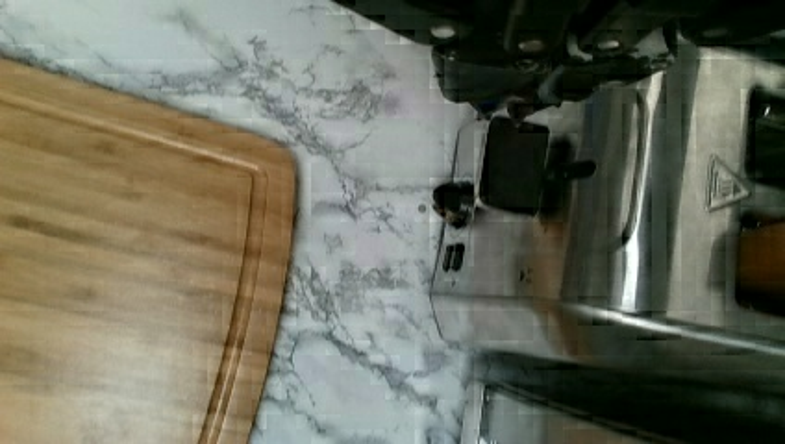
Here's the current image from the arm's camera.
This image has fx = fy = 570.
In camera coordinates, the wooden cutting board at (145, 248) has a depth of 32.0 cm.
